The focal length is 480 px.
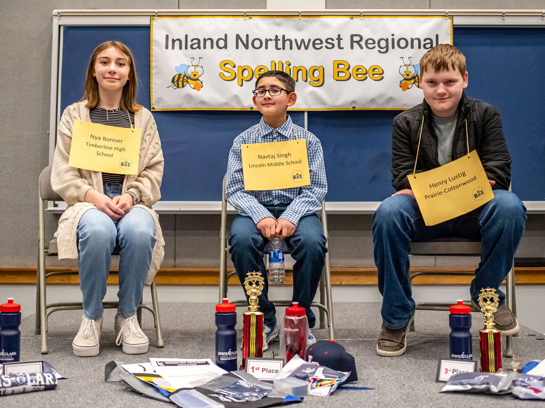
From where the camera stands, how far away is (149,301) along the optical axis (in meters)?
3.13

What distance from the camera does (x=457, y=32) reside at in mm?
3284

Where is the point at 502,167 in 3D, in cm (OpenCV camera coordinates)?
(94, -15, 194)

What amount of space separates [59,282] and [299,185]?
2.06 meters

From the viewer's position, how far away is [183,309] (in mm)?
3003

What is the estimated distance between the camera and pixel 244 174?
2138mm

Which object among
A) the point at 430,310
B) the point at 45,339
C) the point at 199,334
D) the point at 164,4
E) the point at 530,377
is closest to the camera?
the point at 530,377

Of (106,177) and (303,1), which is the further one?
(303,1)

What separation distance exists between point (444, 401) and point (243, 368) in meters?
0.61

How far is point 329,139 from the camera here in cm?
326

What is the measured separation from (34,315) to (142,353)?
1.34 metres

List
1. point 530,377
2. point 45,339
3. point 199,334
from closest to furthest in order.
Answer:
1. point 530,377
2. point 45,339
3. point 199,334

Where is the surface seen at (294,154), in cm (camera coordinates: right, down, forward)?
(10, -23, 215)

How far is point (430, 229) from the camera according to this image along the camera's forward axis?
6.43 feet

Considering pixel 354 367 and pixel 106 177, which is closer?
pixel 354 367

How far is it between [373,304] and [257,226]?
5.22 ft

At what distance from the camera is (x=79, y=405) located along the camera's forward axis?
124 cm

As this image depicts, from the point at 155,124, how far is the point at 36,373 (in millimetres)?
1528

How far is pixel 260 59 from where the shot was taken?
127 inches

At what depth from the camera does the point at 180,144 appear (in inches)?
129

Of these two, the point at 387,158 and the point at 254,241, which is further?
the point at 387,158

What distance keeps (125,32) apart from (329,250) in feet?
6.82

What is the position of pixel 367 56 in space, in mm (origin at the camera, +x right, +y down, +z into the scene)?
(643, -997, 3224)
